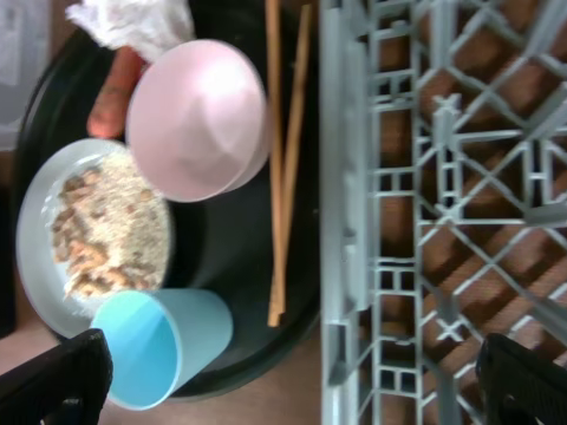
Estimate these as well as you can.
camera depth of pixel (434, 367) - 249 mm
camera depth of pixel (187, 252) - 338 mm
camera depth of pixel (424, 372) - 256 mm
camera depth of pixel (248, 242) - 317 mm
